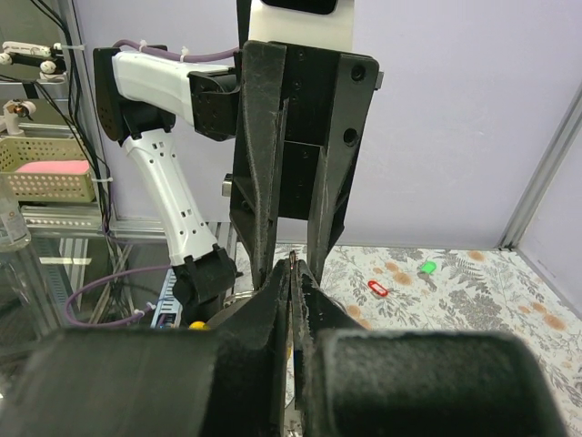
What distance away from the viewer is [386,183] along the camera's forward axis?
2.769ft

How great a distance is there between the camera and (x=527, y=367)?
32mm

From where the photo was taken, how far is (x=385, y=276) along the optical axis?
0.769m

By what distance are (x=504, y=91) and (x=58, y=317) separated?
0.958 m

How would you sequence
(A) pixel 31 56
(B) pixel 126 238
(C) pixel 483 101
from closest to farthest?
(C) pixel 483 101 → (B) pixel 126 238 → (A) pixel 31 56

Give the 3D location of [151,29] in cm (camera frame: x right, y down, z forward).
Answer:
(-25.6, -34.6, 63.2)

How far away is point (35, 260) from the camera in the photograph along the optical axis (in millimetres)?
701

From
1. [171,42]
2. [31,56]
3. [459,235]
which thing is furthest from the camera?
[31,56]

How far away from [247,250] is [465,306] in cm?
66.1

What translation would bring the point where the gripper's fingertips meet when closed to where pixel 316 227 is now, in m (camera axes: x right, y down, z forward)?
(0.011, -0.016, 0.026)

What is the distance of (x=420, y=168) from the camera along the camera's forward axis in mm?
829

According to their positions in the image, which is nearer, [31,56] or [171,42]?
[171,42]

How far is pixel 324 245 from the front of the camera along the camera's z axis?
0.545ft

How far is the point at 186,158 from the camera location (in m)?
0.779

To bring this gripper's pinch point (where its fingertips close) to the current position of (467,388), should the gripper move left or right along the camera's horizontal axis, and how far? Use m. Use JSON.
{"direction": "right", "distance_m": 0.016}

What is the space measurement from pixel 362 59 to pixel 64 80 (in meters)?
0.684

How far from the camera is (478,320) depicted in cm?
68.8

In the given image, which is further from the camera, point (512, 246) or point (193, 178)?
point (512, 246)

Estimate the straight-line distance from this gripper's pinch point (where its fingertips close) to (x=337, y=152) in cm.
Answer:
6.6

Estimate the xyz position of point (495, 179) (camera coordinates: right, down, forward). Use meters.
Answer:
(0.489, -0.104, 0.860)

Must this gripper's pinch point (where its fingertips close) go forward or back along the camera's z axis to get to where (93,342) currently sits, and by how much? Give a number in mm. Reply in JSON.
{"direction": "back", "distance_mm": 116}

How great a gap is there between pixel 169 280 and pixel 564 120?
2.995 feet

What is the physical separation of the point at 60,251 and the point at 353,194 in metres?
0.652

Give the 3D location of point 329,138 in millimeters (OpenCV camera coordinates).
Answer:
(18, -43, 181)

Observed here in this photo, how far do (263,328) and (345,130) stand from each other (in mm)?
130

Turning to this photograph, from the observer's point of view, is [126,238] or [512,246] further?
[512,246]

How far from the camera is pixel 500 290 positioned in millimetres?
769
